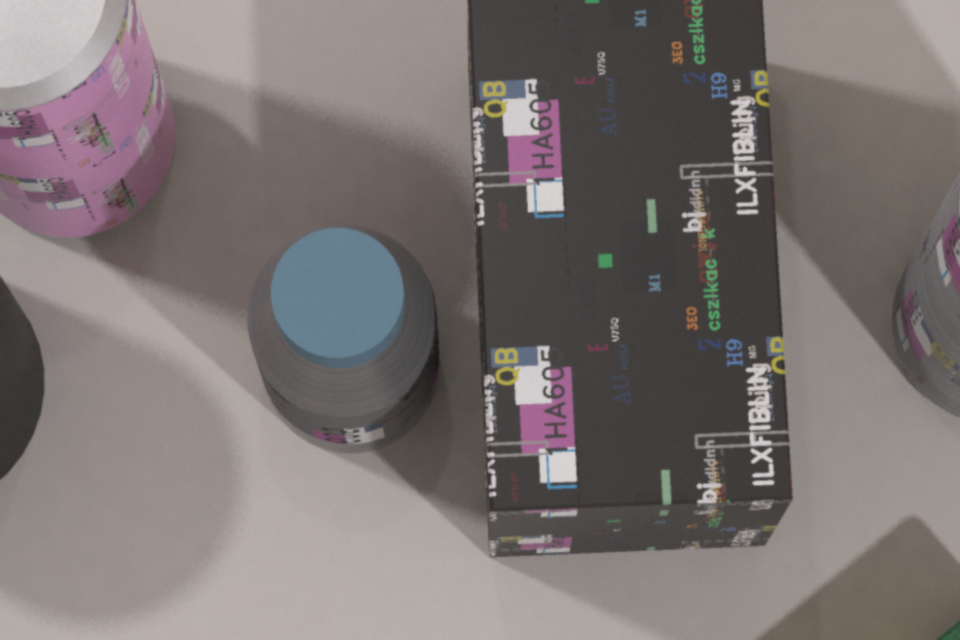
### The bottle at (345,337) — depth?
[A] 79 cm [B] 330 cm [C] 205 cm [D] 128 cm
[A] 79 cm

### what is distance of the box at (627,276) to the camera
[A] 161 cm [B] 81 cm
[B] 81 cm

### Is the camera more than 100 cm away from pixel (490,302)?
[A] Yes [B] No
[B] No

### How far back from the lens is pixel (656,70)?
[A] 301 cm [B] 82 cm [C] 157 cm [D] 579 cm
[B] 82 cm

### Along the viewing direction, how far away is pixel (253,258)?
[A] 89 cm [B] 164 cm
[A] 89 cm

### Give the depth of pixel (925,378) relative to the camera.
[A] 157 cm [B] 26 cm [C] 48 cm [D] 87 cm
[D] 87 cm

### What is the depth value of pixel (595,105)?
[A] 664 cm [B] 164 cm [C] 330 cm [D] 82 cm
[D] 82 cm

